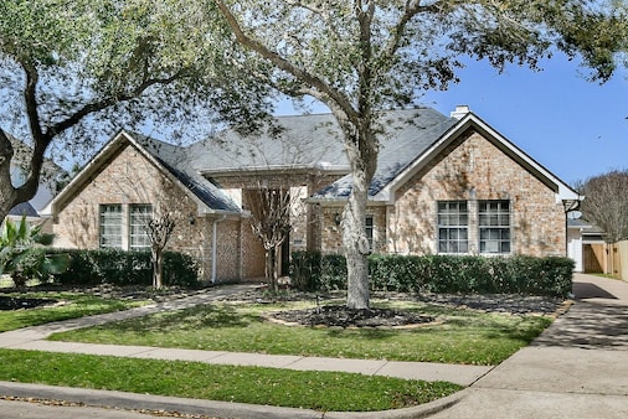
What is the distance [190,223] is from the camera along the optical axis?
76.9 ft

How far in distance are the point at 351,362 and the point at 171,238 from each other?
1510 centimetres

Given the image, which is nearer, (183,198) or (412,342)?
(412,342)

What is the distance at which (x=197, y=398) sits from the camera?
755 cm

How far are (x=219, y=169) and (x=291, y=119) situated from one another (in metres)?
4.00

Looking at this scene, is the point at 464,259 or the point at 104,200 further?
the point at 104,200

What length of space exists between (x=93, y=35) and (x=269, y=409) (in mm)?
9621

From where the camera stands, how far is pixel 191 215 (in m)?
23.4

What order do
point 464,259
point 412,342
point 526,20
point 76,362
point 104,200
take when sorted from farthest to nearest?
point 104,200 > point 464,259 > point 526,20 > point 412,342 > point 76,362

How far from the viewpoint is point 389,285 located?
69.3 ft

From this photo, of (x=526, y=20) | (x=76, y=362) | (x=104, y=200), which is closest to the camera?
(x=76, y=362)

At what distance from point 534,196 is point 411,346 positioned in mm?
11460

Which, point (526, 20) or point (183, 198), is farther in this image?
point (183, 198)

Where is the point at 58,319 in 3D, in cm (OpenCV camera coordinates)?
(-541, 233, 1459)

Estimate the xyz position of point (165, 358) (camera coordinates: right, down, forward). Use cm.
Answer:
(-210, 211, 980)

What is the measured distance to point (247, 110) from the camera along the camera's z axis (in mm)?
18880

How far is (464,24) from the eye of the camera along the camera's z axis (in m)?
15.0

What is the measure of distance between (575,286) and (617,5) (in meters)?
12.7

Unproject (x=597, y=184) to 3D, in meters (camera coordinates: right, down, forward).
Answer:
(22.53, -2.05, 56.42)

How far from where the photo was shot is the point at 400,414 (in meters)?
6.95

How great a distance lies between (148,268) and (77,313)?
7.48 metres

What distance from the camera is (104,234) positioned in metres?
25.2

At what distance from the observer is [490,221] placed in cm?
2148
